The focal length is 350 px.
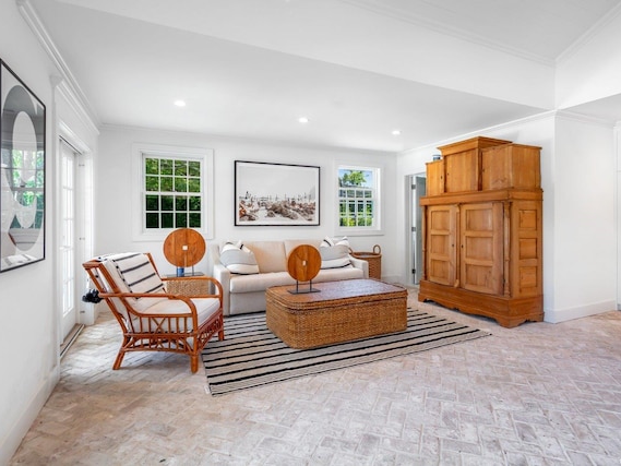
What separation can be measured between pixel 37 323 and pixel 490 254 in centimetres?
435

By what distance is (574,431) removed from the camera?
1971 millimetres

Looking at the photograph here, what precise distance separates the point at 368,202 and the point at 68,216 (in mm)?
4665

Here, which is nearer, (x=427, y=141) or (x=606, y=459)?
(x=606, y=459)

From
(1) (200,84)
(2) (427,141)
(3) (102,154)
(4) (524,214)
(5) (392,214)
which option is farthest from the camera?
(5) (392,214)

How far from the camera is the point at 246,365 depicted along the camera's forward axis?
2.92 metres

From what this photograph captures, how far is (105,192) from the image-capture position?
4.78 metres

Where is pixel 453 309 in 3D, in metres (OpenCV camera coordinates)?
(1.94, 1.03, 4.70)

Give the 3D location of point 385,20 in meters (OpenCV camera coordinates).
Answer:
(0.68, -1.91, 3.13)

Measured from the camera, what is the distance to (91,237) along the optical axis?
4.31 m

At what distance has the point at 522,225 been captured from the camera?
4.03m

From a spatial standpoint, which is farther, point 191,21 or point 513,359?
point 513,359

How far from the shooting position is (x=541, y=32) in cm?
363

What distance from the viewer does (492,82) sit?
3724mm

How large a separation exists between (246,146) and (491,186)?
3.56 meters

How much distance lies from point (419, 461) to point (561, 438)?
856 mm

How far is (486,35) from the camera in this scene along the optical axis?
11.7 feet

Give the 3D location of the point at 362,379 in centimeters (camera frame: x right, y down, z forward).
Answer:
(40, 112, 266)

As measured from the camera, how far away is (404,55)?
10.6 feet

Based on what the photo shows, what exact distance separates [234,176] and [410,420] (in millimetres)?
4290

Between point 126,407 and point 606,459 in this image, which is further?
point 126,407

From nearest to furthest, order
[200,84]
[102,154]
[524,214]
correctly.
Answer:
[200,84], [524,214], [102,154]

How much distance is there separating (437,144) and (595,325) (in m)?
3.29
